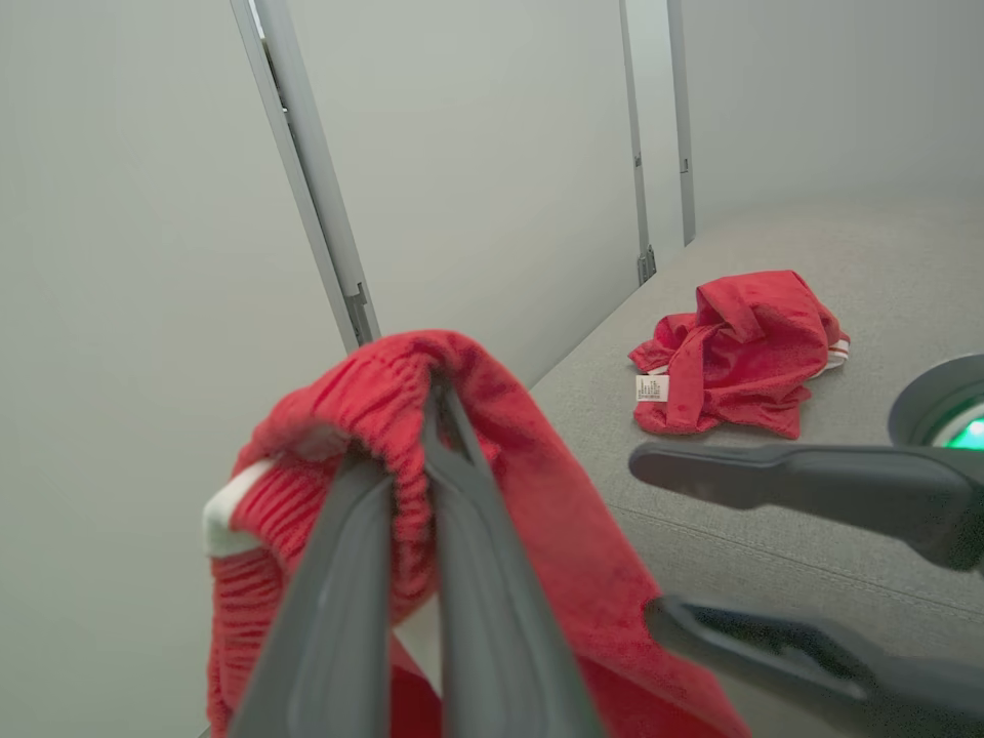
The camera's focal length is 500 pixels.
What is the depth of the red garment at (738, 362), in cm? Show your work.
Physical span ~ 13.2 cm
Endpoints: (736, 422), (742, 275)
Apparent span = sqrt((742 - 736)**2 + (422 - 275)**2) = 147 px
Depth = focal length * physical span / apparent span = 500 * 13.2 / 147 = 44.9 cm
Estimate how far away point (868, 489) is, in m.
0.11
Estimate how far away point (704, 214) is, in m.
1.45
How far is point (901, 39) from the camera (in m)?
0.96
